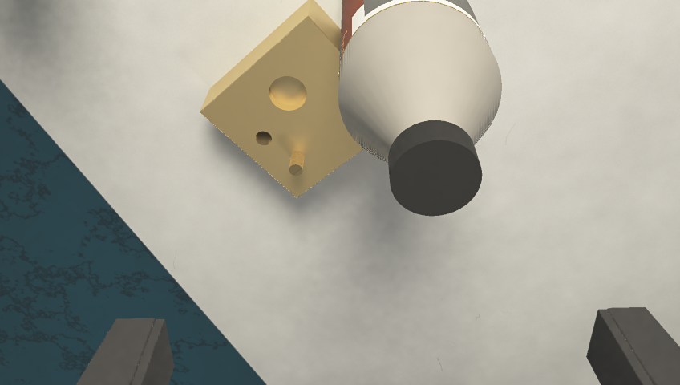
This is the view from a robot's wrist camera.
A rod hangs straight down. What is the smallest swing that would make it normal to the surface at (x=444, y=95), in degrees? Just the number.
63
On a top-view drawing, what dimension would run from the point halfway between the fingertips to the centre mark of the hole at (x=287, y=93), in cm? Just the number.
6.7
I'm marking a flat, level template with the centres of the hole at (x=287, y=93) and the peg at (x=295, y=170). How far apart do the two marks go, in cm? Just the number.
4.4
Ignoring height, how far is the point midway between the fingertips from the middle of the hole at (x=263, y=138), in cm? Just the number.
10.1
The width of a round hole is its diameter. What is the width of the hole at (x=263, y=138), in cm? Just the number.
1.0
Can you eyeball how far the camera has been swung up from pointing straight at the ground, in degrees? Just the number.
36
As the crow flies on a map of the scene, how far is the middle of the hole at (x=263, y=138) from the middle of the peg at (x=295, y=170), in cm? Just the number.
2.5
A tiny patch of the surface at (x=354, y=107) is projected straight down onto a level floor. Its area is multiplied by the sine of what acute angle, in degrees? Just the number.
27
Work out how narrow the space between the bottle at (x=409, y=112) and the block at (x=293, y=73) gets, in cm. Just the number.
0.7
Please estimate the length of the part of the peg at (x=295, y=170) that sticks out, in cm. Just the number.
1.6
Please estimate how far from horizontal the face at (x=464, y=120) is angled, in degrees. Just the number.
63
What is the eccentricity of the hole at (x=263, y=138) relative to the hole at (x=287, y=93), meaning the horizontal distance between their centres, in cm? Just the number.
3.5
